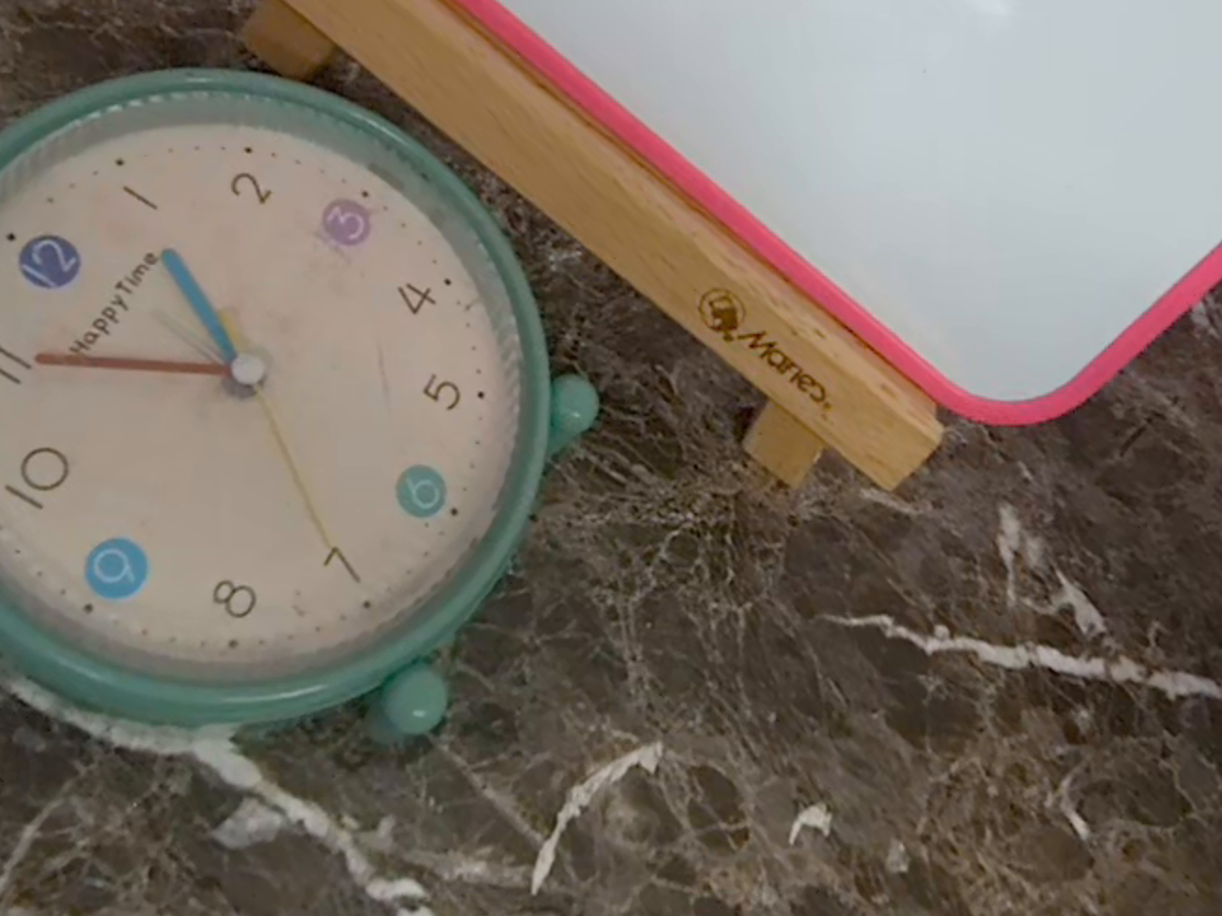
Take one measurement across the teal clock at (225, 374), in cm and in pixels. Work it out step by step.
Real size: about 12.2 cm
Opposite edges: (66, 703), (354, 109)
Size in pixels = sqrt((354 - 66)^2 + (703 - 109)^2) = 660 px
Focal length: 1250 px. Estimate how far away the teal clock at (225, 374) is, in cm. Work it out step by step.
Distance = focal length * real size / size in pixels = 1250 * 12.2 / 660 = 23.1 cm
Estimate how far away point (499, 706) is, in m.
0.28
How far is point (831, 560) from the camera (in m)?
0.33
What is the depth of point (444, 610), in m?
0.24
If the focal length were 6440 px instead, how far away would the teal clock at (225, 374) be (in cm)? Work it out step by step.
Distance = focal length * real size / size in pixels = 6440 * 12.2 / 660 = 119.0 cm
